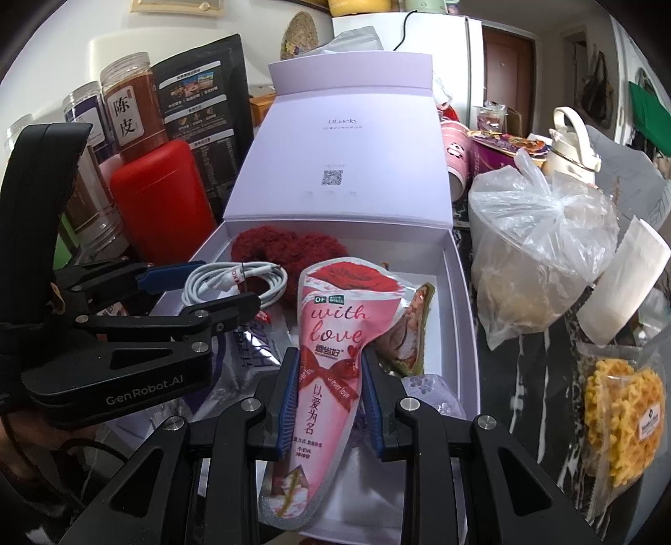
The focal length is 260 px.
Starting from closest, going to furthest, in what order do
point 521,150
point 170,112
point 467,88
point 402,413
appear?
point 402,413 < point 521,150 < point 170,112 < point 467,88

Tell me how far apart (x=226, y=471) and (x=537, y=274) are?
0.193 meters

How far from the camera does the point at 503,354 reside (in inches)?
6.77

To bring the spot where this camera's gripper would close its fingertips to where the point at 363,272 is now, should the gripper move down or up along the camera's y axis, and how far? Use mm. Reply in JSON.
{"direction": "up", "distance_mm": 45}

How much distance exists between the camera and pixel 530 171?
17.2 centimetres

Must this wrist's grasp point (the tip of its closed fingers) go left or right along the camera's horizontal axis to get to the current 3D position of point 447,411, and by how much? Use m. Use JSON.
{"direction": "right", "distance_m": 0.050}

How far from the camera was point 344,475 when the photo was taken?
0.416ft

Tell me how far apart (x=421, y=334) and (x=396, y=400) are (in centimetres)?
10.0

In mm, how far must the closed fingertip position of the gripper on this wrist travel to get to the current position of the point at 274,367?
43

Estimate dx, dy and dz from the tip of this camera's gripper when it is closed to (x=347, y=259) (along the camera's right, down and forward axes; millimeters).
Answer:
(10, -54, 37)

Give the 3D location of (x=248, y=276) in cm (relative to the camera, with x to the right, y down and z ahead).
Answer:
(-6.0, -0.8, 18.4)

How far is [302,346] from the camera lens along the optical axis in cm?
12.0

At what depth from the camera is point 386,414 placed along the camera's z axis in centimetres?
7.3

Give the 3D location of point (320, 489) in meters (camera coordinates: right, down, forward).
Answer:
(-0.004, 0.080, 0.079)

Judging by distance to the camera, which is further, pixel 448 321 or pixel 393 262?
pixel 393 262

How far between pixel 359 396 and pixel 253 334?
0.082 meters

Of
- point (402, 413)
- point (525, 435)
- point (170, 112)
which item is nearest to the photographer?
point (402, 413)

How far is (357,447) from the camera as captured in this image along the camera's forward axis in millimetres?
138

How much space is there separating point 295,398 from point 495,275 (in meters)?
0.166

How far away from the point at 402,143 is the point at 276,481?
28.6 centimetres

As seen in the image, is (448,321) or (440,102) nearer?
(448,321)

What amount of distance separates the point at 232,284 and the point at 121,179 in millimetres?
163

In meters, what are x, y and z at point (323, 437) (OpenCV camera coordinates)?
(-0.003, 0.061, 0.091)

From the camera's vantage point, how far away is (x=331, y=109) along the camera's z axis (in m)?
0.265

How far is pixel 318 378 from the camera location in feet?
0.354

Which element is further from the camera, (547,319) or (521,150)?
(521,150)

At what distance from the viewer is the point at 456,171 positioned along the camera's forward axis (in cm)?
30.4
